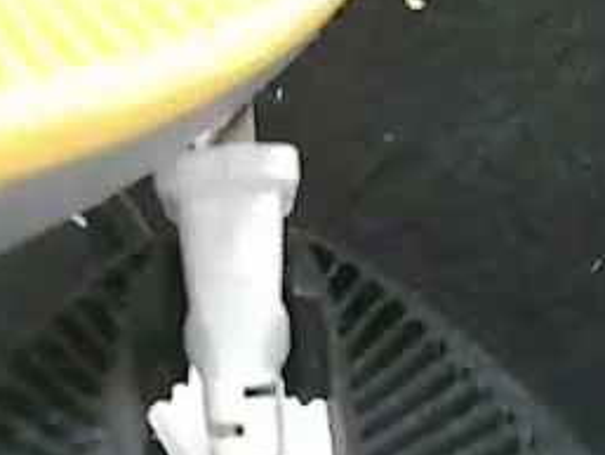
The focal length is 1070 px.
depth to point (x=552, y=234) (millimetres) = 181
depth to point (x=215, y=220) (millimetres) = 118
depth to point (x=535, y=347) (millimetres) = 179
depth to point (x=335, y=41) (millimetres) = 187
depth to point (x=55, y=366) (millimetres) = 105
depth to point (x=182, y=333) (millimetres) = 122
